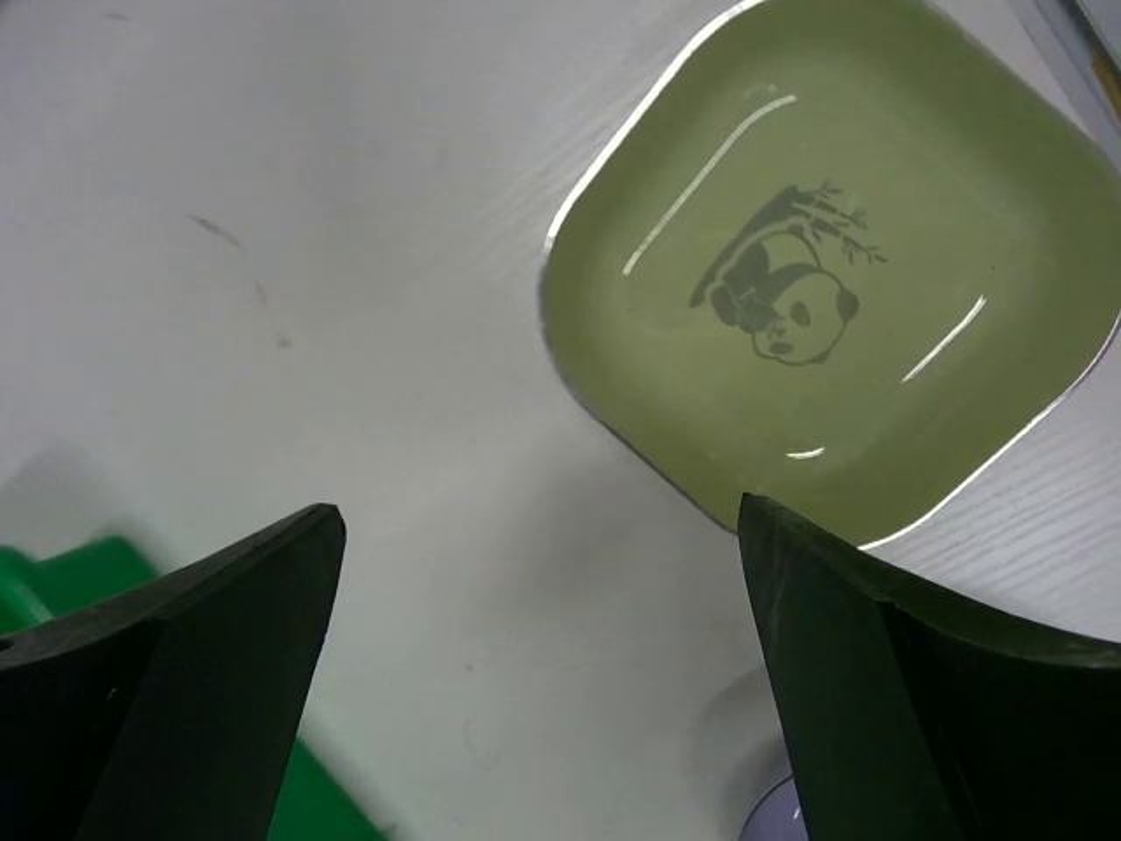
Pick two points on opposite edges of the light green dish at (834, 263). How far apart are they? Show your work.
Real size ≈ 16.4 cm
Edges: (642, 105), (1022, 434)
Size in the image = √((1022 - 642)² + (434 - 105)²) = 503 px
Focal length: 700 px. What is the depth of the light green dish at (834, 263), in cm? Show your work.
Distance = focal length · real size / size in the image = 700 · 16.4 / 503 = 22.8 cm
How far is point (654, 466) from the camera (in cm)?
25.2
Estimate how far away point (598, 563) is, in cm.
26.5
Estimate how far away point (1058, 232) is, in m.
0.208
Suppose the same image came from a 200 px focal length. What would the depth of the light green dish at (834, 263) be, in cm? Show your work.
Distance = focal length · real size / size in the image = 200 · 16.4 / 503 = 6.5 cm
